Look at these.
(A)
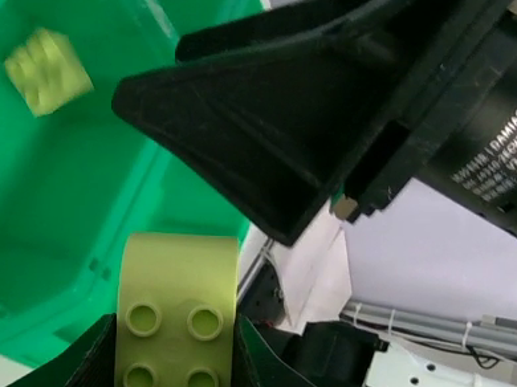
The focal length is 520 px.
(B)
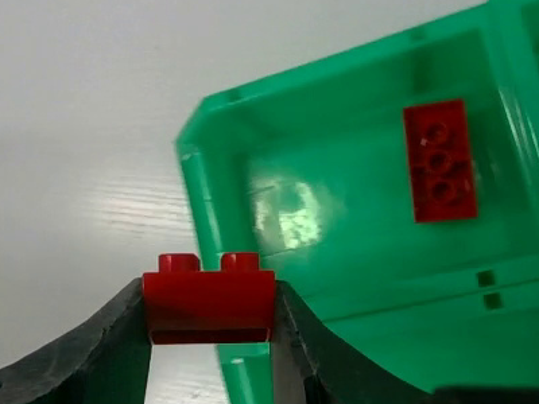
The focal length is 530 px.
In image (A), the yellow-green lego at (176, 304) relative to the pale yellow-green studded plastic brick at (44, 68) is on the right.
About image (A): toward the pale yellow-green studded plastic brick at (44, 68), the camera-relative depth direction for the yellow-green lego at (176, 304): farther
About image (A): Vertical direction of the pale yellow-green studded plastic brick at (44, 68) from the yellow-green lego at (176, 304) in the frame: up
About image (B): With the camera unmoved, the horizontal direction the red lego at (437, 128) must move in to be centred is left.
